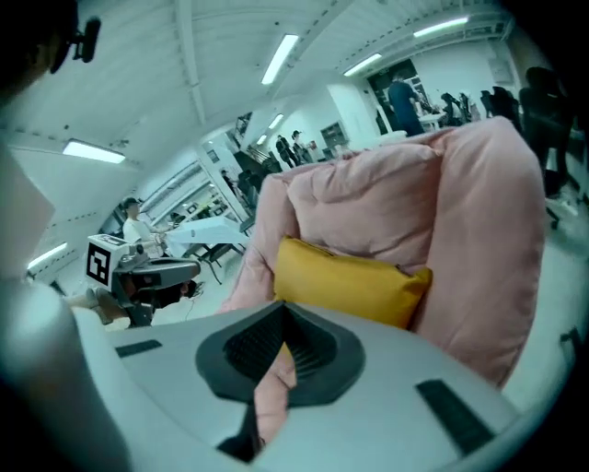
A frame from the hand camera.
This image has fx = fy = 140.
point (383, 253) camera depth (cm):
22.6
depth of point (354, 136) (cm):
303.6
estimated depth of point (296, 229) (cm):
43.5
